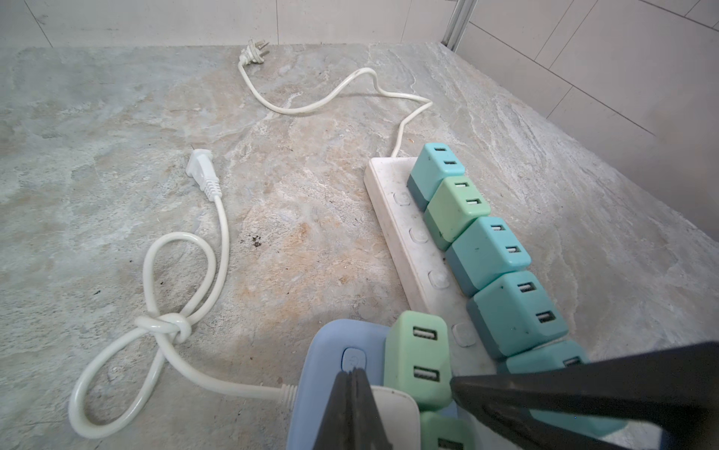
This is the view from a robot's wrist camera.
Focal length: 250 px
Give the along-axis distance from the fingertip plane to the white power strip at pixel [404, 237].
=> Approx. 0.122 m
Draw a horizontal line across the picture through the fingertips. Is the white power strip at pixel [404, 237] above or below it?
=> Above
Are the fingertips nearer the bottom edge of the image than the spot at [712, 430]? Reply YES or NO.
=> NO
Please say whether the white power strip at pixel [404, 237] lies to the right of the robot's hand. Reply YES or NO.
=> YES
